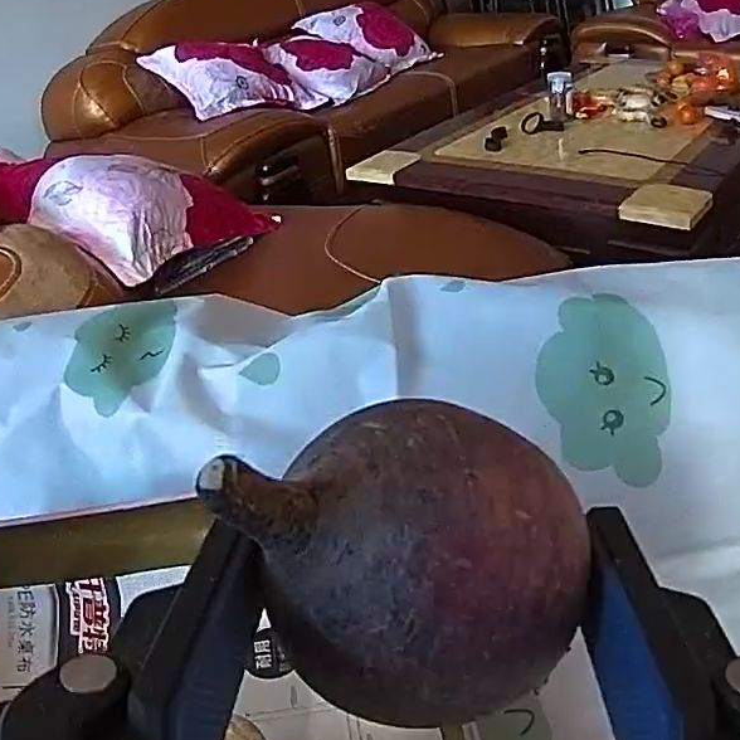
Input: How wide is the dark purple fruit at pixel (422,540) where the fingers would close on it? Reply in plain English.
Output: Around 45 mm across.
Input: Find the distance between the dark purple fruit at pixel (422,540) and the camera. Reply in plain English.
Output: About 95 mm from the camera.
